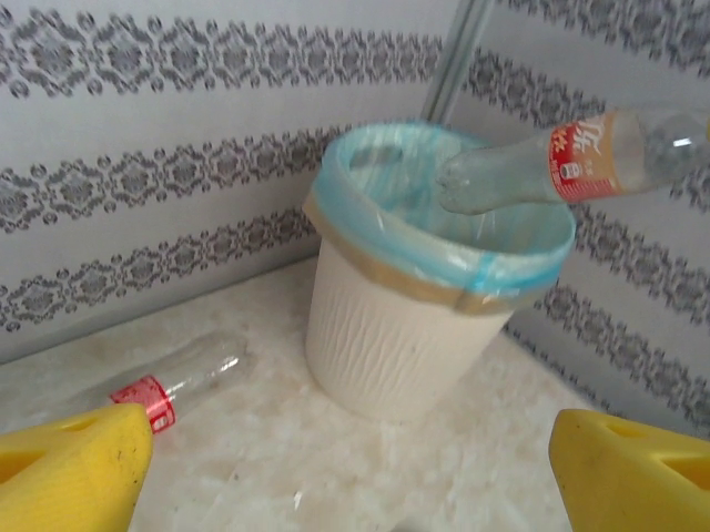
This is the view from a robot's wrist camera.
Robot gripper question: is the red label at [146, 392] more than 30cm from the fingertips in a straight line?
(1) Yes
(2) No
1
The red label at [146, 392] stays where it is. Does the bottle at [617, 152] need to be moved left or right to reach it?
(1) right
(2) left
2
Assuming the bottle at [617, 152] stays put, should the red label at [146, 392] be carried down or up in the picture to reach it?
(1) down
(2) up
2
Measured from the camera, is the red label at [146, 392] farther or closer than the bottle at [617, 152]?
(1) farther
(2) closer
1
